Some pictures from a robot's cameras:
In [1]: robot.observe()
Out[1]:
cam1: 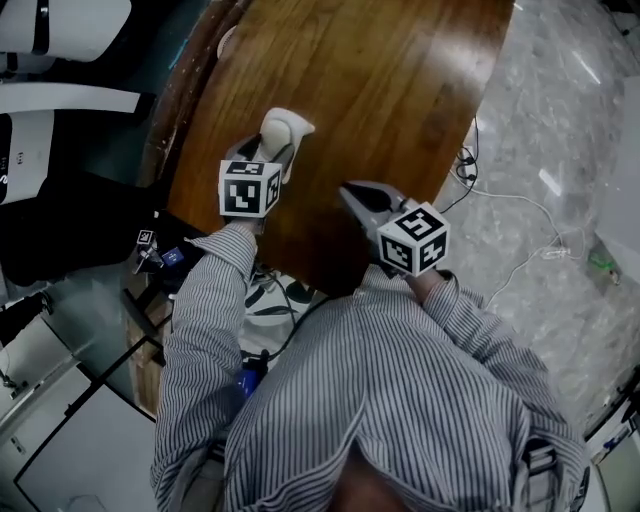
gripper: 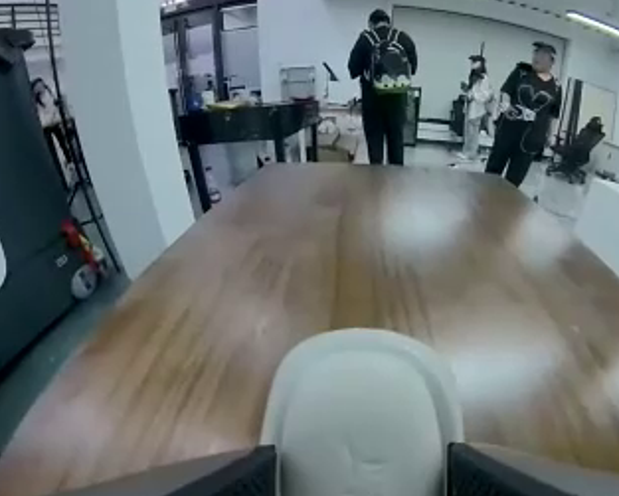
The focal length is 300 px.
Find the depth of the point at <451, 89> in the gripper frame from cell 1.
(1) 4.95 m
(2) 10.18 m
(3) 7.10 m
(1) 4.95 m
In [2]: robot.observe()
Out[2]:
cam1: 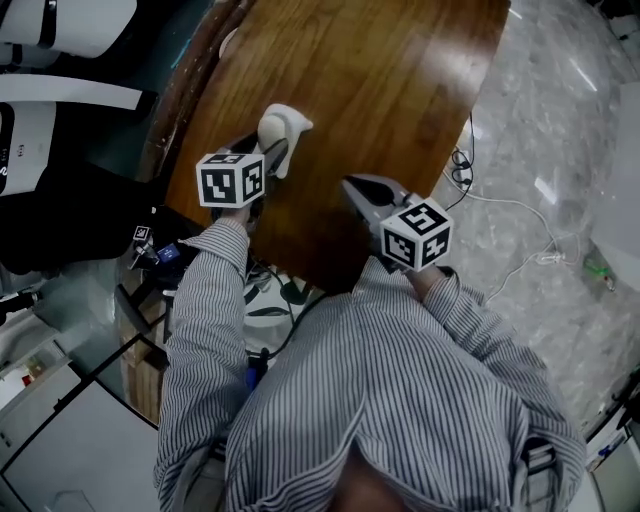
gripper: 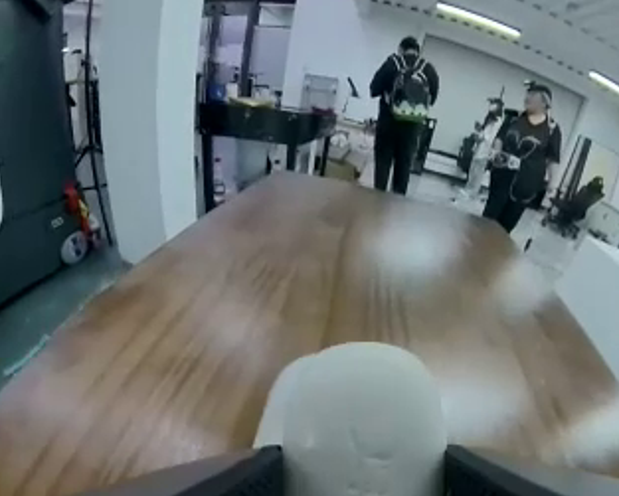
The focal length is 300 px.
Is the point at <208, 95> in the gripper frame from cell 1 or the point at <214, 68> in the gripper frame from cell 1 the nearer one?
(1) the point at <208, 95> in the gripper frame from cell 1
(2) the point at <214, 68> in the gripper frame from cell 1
(1) the point at <208, 95> in the gripper frame from cell 1
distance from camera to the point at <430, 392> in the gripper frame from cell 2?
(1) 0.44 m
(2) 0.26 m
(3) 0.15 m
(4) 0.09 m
(4) 0.09 m
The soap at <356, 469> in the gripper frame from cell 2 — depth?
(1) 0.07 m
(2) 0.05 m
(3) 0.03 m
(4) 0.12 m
(1) 0.07 m
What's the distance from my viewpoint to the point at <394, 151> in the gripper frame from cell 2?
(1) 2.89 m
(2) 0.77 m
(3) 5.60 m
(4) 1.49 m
(1) 2.89 m
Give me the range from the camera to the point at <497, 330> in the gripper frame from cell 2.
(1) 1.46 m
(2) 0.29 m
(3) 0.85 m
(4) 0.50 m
(2) 0.29 m
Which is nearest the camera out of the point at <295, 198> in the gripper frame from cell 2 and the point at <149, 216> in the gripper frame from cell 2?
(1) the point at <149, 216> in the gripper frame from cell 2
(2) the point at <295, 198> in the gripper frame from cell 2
(2) the point at <295, 198> in the gripper frame from cell 2
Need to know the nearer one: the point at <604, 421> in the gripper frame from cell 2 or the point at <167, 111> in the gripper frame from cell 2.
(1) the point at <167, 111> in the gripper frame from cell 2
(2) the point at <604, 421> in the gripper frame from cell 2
(2) the point at <604, 421> in the gripper frame from cell 2
